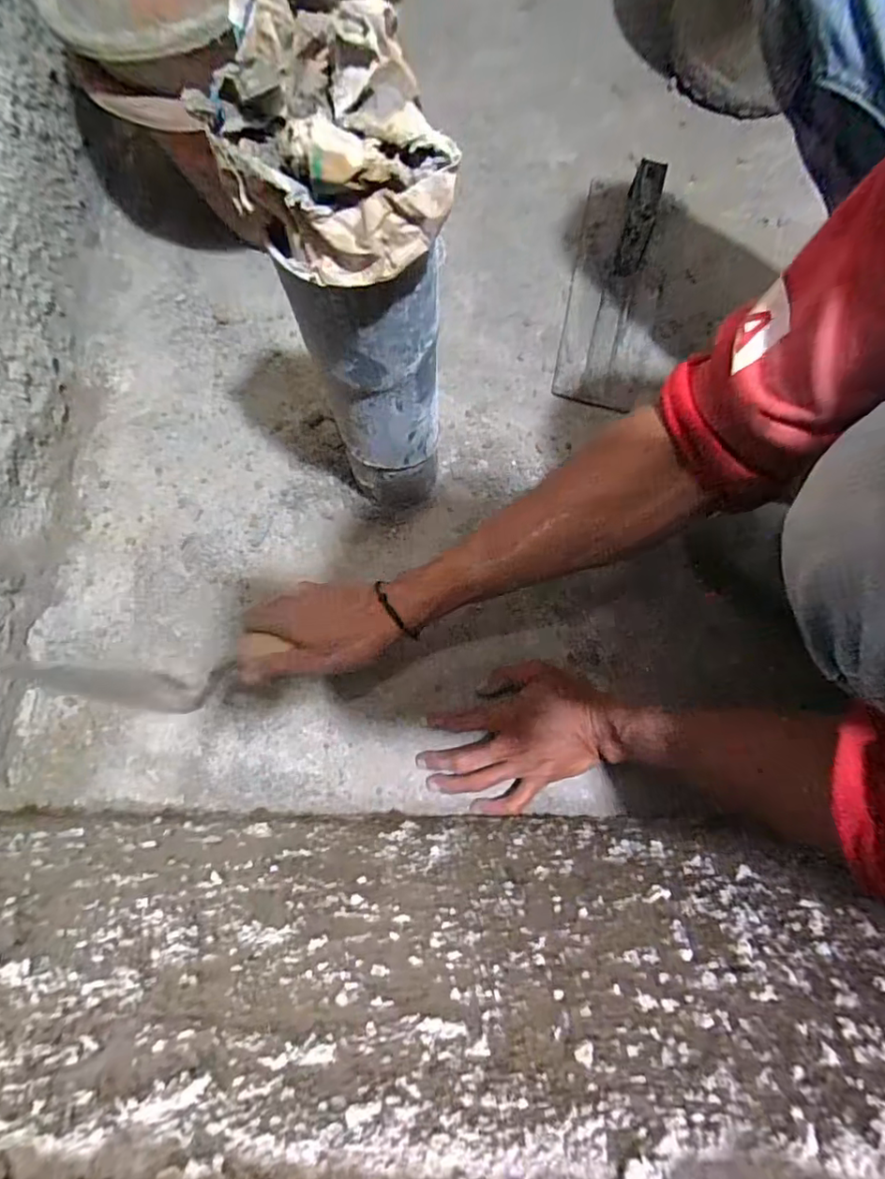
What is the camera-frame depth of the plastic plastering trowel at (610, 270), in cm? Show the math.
Edges: (643, 158), (602, 409)
Real span across the view ≈ 28.6 cm
Span in the image = sqrt((643 - 602)^2 + (409 - 158)^2) = 254 px
Focal length ≈ 560 px
Distance from the camera = focal length * real span / span in the image = 560 * 28.6 / 254 = 63.1 cm
